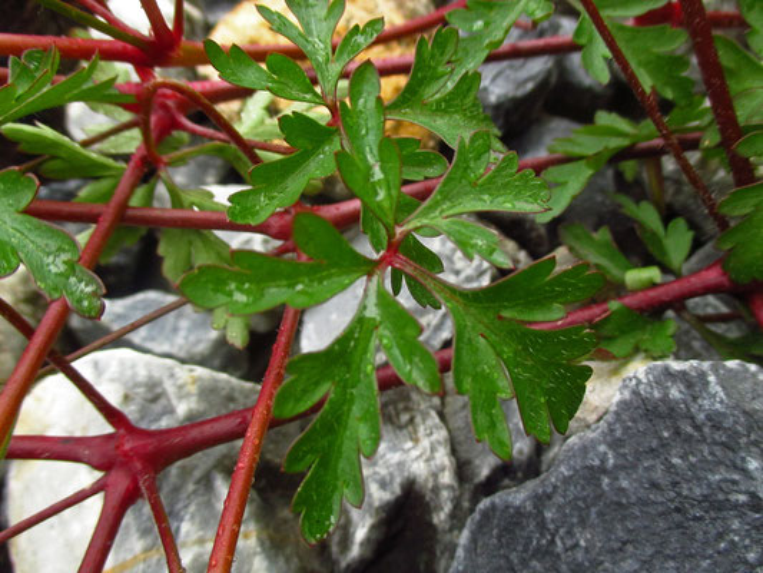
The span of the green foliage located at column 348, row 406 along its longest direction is 2.1 centimetres.
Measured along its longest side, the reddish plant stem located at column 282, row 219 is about 7.2 centimetres.
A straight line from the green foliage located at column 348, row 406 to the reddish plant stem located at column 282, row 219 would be 2.7 centimetres long.
